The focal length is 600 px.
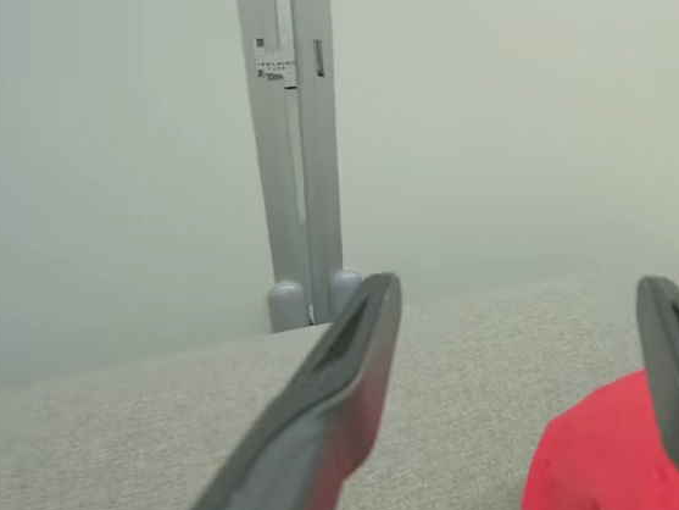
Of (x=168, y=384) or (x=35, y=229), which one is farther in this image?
(x=35, y=229)

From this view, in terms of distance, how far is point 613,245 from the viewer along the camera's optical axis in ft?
2.697

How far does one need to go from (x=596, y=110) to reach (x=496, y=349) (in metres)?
0.477

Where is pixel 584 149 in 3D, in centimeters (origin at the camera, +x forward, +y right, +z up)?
(73.3, 31.6, 14.1)

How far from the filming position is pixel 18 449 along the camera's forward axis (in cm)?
33.5

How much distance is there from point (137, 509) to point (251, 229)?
417mm

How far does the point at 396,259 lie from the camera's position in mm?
739

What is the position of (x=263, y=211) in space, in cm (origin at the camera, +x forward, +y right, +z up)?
(67.4, -7.6, 4.6)

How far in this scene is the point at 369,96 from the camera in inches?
25.30

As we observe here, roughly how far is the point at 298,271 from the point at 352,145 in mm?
160

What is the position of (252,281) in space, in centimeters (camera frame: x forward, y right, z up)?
(70.9, -9.1, -2.9)

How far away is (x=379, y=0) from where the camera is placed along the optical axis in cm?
59.8

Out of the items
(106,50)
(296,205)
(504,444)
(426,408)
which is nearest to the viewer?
(504,444)

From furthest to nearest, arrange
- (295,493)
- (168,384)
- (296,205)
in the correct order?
(296,205)
(168,384)
(295,493)

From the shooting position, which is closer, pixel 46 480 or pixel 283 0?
pixel 46 480

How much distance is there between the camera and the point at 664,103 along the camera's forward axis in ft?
2.388

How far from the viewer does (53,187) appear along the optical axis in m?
0.616

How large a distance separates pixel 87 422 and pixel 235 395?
73 millimetres

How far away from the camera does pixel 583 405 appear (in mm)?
227

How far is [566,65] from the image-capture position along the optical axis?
67.1 cm

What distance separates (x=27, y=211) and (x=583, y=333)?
50.9cm

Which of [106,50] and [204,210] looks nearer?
[106,50]

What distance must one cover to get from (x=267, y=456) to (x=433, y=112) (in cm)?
62.8
